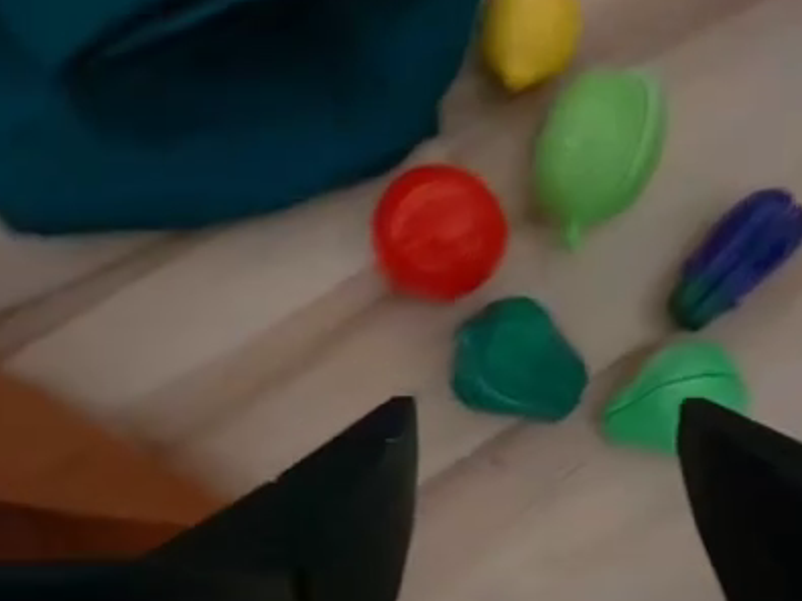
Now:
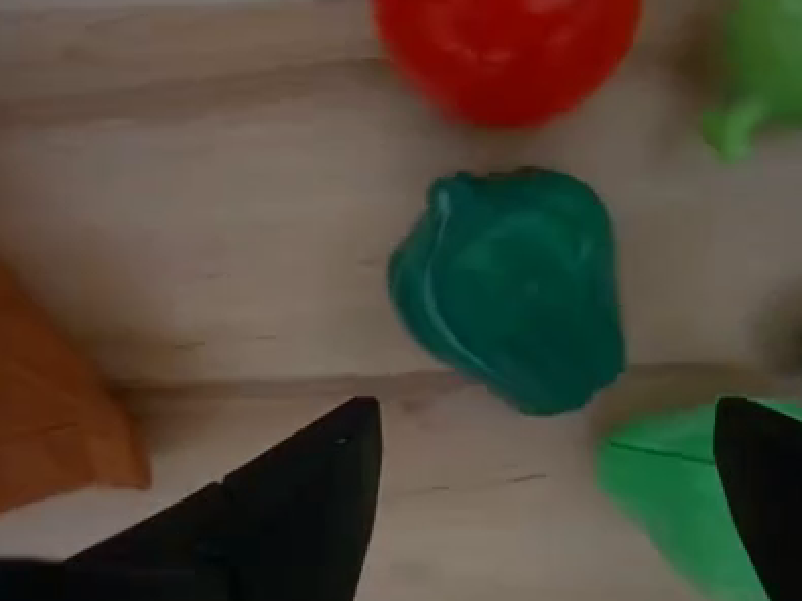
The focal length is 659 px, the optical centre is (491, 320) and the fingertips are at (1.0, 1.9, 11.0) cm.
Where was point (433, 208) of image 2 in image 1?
[461, 343]
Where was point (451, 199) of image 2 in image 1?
[467, 335]
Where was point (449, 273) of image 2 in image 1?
[488, 369]
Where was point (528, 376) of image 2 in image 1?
[549, 397]
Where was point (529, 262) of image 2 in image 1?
[517, 344]
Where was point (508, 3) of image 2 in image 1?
[444, 242]
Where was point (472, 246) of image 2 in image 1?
[489, 351]
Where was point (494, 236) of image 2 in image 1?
[495, 341]
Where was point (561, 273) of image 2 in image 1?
[534, 341]
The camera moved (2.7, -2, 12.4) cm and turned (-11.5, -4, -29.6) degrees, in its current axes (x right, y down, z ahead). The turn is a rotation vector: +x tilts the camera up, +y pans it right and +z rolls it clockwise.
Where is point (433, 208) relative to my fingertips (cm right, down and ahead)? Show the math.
Match in image 1: (461, 343)
Lens distortion: small
Without the rotation = (461, 343) rotated by (11.5, 4, 29.6) degrees = (531, 209)
Parallax in x = 531 - 433 = 98 px
Pixels from centre = 531 - 491 = 40 px
Depth = (focal length · move right - pixels from centre · move ahead) / parallax = (659 · 2.7 - 40 · 12.4) / 98 = (1779.3 - 496) / 98 = 1283.3 / 98 = 13.1 cm
Right of the camera = (x - centre x) · depth / focal length = (433 - 491) · 13.1 / 659 = -1.2 cm
Down from the camera = (y - centre y) · depth / focal length = (208 - 320) · 13.1 / 659 = -2.2 cm
From the fingertips = (right, down, depth) - fingertips = (-1.2, -2.2, 13.1) - (1.0, 1.9, 11.0) = (-2.2, -4.1, 2.1) cm
If I closed now, would that point be between the fingertips? no
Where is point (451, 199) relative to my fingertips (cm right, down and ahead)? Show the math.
Match in image 1: (467, 335)
Lens distortion: small
Without the rotation = (467, 335) rotated by (11.5, 4, 29.6) degrees = (541, 205)
Parallax in x = 541 - 451 = 90 px
Pixels from centre = 541 - 491 = 50 px
Depth = (focal length · move right - pixels from centre · move ahead) / parallax = (659 · 2.7 - 50 · 12.4) / 90 = (1779.3 - 620) / 90 = 1159.3 / 90 = 12.9 cm
Right of the camera = (x - centre x) · depth / focal length = (451 - 491) · 12.9 / 659 = -0.8 cm
Down from the camera = (y - centre y) · depth / focal length = (199 - 320) · 12.9 / 659 = -2.4 cm
From the fingertips = (right, down, depth) - fingertips = (-0.8, -2.4, 12.9) - (1.0, 1.9, 11.0) = (-1.8, -4.3, 1.9) cm
If I closed now, would that point be between the fingertips? no
